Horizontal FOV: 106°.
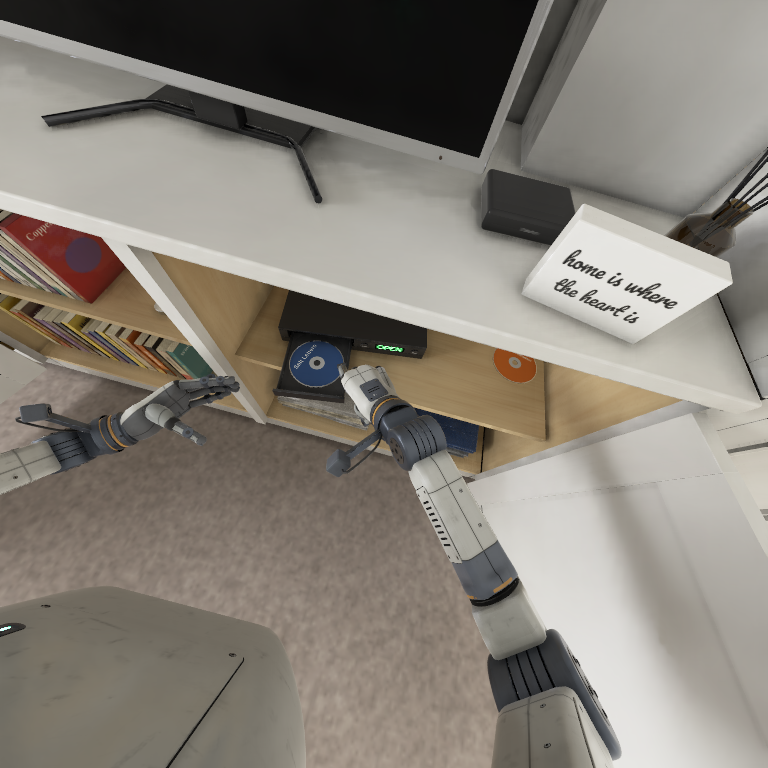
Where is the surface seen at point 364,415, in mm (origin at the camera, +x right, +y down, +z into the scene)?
(-30, 49, 446)

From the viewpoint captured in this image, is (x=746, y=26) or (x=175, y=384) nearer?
(x=746, y=26)

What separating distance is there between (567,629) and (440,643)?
18.52 inches

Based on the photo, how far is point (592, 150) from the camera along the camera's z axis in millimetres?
413

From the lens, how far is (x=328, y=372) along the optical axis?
630 millimetres

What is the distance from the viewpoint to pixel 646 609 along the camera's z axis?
1.261ft

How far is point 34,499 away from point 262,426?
655mm

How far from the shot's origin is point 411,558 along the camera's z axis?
0.912 metres

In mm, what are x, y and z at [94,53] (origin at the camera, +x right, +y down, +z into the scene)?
(-334, -381, 329)

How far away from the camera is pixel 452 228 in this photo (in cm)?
36.6

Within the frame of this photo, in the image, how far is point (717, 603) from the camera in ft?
1.019

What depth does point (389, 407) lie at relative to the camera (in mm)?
397

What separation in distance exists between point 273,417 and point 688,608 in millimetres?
958

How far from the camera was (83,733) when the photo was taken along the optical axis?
102 mm

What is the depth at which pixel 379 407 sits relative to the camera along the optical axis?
0.415 meters

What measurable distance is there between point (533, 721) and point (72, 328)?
120.7 centimetres

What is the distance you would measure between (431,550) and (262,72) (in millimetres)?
1113

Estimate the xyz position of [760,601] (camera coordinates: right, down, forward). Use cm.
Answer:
(36.8, 21.2, 27.9)

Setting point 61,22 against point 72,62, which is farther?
point 72,62

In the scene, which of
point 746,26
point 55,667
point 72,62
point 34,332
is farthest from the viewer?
point 34,332

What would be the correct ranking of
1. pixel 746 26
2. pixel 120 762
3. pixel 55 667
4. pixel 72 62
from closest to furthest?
pixel 120 762 → pixel 55 667 → pixel 746 26 → pixel 72 62

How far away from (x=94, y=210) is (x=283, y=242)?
7.67 inches

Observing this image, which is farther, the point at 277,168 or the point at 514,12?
the point at 277,168
